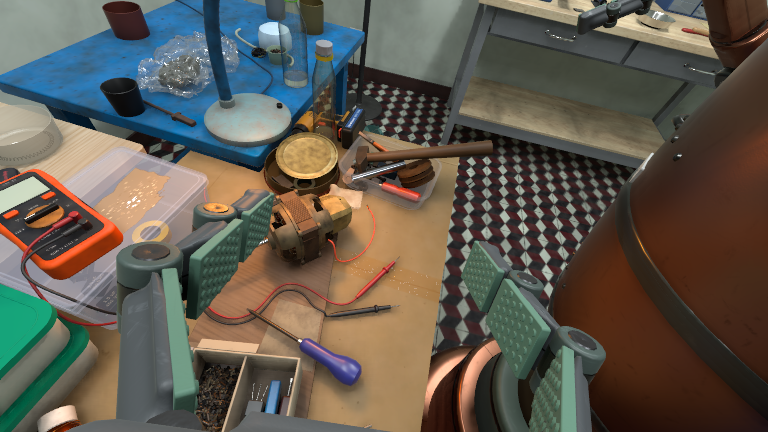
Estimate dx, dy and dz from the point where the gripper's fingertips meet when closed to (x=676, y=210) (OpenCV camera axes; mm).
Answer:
(232, -20, 82)

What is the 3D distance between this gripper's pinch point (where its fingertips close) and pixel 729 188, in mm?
243

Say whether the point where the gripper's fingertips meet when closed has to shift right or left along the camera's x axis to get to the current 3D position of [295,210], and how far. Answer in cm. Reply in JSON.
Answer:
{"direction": "left", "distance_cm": 14.2}

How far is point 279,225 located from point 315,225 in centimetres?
10.0

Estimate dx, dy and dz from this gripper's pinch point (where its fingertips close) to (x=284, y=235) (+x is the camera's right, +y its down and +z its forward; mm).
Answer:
(-154, 16, 352)

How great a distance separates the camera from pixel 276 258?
0.593 m

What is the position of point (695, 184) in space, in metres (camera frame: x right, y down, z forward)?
(0.231, -0.023, 0.241)

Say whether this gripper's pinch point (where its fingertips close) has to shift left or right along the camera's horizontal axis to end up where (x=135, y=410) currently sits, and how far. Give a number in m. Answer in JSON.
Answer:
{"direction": "left", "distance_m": 0.041}

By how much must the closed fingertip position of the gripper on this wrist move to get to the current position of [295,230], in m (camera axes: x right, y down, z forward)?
(-0.138, 0.008, 0.359)

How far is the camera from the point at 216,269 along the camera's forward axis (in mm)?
113

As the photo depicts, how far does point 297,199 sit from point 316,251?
0.097 metres

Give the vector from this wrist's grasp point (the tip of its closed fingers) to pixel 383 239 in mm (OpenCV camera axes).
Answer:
(5, 32, 495)

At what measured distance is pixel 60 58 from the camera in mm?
836

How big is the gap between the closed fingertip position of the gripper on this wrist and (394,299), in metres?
0.435

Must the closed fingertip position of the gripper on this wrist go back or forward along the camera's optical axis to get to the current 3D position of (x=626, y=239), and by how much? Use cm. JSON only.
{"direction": "forward", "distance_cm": 12.6}

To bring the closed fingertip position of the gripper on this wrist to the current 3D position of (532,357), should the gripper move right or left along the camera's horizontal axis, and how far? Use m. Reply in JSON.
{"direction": "right", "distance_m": 0.060}

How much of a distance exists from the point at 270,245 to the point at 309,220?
8.2cm

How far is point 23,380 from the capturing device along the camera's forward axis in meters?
0.363

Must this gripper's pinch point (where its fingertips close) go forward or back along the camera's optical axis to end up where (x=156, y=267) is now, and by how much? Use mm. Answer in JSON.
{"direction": "back", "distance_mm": 80}

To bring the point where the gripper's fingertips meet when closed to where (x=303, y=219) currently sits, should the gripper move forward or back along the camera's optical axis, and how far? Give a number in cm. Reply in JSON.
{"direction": "forward", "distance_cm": 36.4}
